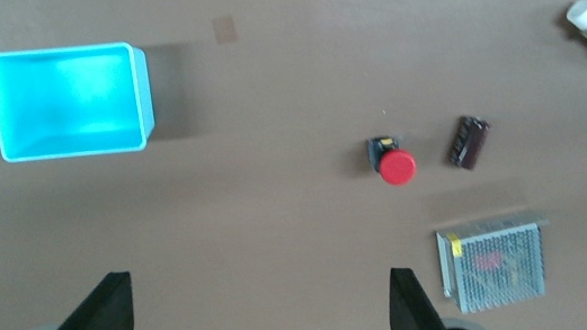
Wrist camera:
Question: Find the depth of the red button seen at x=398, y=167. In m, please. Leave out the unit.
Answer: 0.471

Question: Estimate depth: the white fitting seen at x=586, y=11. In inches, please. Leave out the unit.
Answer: 19.7

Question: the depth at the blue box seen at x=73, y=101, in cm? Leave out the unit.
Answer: 50.4

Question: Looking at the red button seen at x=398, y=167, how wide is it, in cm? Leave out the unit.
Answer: 3.9

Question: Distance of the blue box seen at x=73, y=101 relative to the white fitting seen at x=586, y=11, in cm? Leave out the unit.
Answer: 60.2

